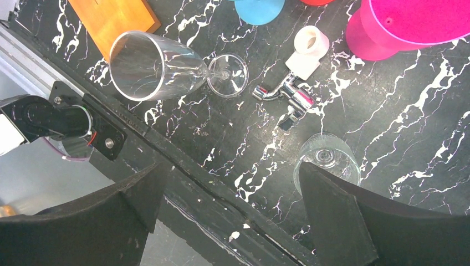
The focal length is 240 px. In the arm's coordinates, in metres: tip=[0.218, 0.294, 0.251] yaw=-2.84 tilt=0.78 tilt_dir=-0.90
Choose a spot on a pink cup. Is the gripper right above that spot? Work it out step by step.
Pink cup: at (429, 19)
Spot straight below the gripper: (282, 125)
Gap right in the picture ≈ 0.135 m
Gap up in the picture ≈ 0.106 m
Picture right, in the arm's axes = (cos(yaw), sin(yaw)) = (cos(-2.84), sin(-2.84)) = (-0.955, -0.297)
Picture up, in the arm's axes = (-sin(yaw), cos(yaw)) = (0.297, -0.955)
Move = gap right × picture right + gap up × picture up = 0.135 × (-0.955, -0.297) + 0.106 × (0.297, -0.955) = (-0.097, -0.141) m
New position = tip + move = (0.218, 0.294) + (-0.097, -0.141) = (0.121, 0.153) m
Length of the move = √((-0.097)² + (-0.141)²) = 0.171 m
Lined up (within 0.02 m)? 0.171 ≥ 0.02, so no
